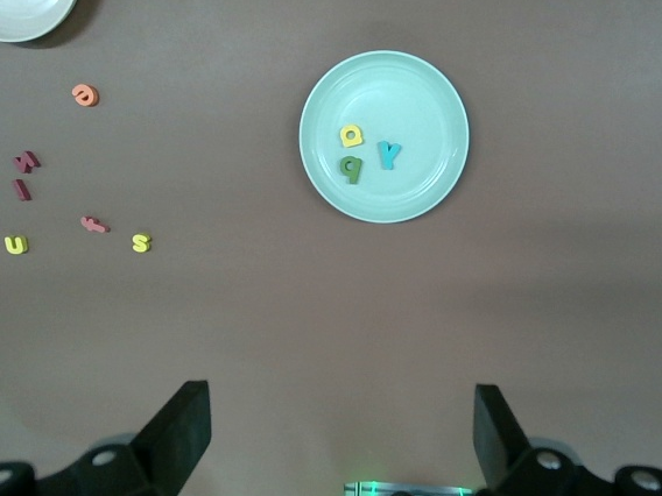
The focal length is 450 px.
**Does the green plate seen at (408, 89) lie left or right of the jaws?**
Right

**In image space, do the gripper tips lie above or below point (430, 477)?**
Above

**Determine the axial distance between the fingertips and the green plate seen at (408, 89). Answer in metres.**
0.389 m

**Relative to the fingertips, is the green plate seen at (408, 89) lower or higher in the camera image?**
Higher

